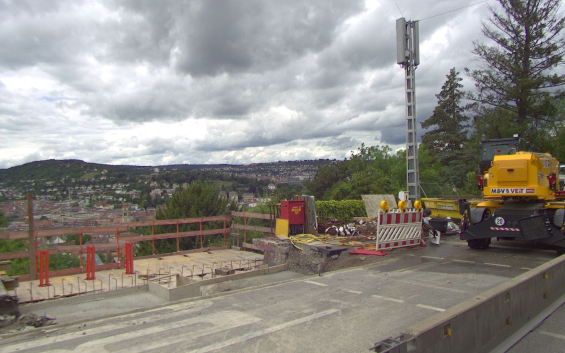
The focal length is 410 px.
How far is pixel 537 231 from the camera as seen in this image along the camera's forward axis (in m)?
9.76

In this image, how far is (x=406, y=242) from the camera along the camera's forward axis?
11048 millimetres

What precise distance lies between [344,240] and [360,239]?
2.07 feet

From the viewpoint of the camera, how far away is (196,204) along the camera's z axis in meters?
19.6

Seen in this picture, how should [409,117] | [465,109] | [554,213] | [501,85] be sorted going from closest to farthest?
[554,213] → [409,117] → [501,85] → [465,109]

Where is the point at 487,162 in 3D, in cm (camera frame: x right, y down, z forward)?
(587, -38, 1229)

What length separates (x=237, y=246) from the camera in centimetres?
1453

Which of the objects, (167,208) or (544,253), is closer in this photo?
(544,253)

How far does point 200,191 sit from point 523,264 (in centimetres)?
1515

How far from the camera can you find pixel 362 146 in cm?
5502

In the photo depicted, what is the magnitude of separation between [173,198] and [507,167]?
47.2 feet

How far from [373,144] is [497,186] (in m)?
46.2

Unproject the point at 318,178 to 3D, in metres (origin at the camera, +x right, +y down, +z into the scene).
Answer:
(5.38, 0.35, 63.53)

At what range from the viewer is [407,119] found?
1948 centimetres

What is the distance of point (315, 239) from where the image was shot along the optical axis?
456 inches

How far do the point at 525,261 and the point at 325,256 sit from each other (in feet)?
14.0

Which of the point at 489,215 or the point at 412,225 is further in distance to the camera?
the point at 412,225

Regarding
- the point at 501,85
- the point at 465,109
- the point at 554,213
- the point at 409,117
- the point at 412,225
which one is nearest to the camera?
the point at 554,213

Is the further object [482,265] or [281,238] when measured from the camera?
[281,238]

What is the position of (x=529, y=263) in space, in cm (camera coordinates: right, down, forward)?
(501, 172, 872)

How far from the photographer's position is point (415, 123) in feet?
63.7

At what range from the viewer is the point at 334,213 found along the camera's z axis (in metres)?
14.5

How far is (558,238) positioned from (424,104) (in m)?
11.3
